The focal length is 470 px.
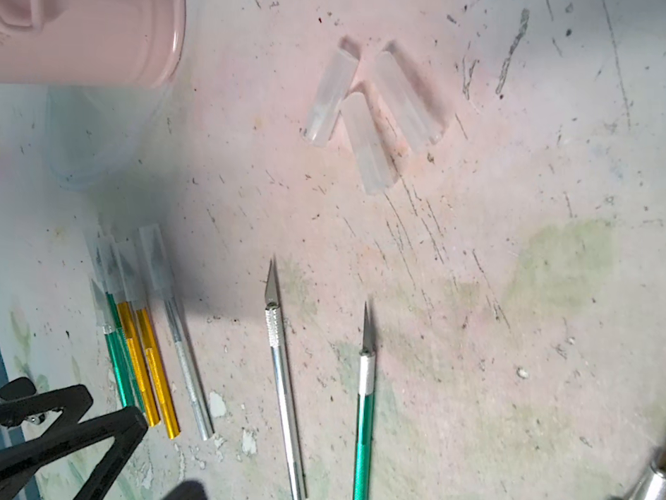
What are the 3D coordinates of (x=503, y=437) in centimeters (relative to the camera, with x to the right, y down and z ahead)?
(7.3, 7.4, 19.5)

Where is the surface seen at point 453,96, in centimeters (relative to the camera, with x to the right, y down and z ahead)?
(4.7, -5.5, 17.6)

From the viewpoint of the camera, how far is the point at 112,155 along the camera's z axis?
378 mm

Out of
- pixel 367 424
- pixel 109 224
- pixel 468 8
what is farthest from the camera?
pixel 109 224

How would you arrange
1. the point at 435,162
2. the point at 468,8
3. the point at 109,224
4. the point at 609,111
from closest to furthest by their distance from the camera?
the point at 609,111, the point at 468,8, the point at 435,162, the point at 109,224

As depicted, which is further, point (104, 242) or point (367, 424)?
point (104, 242)

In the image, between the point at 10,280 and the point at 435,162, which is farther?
the point at 10,280

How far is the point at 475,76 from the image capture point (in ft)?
0.551

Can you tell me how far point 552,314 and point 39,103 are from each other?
44.6cm

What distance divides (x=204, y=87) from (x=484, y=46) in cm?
17.5

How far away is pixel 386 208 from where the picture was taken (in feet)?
0.695

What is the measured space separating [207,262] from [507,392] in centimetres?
20.5

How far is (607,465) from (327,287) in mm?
145

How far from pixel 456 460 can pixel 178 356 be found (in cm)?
21.5

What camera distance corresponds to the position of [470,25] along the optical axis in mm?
165

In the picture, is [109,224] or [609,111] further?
[109,224]

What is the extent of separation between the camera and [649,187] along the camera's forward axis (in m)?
0.134

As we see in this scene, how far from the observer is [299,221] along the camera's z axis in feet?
0.833

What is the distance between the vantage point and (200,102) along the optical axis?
29.0 cm

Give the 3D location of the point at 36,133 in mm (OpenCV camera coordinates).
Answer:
(-248, -96, 466)

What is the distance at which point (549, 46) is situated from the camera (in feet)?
0.482

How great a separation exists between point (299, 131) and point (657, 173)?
0.527ft

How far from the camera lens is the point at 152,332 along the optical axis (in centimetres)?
39.1
